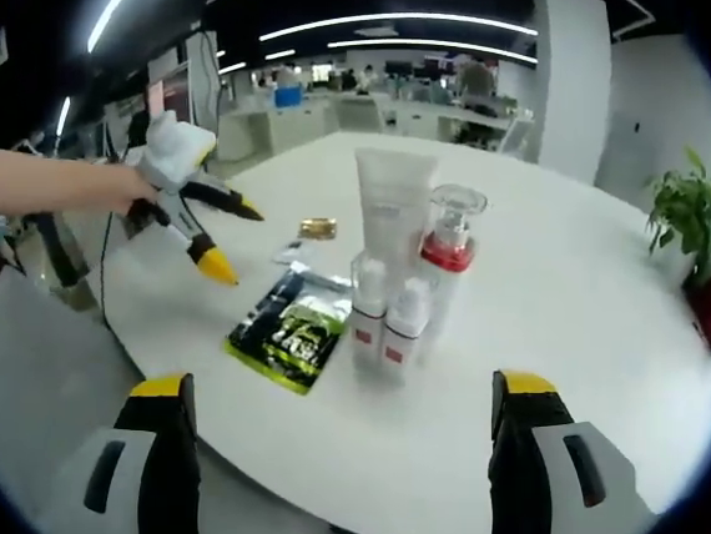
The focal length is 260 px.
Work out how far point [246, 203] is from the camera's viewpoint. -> About 33.6 cm
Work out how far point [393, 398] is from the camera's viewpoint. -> About 22.2 cm
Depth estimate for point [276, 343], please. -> About 26.8 cm
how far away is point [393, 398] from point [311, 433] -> About 8.1 cm
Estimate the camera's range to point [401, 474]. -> About 16.4 cm
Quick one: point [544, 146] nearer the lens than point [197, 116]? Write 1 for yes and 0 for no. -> 0
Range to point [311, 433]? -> About 19.6 cm
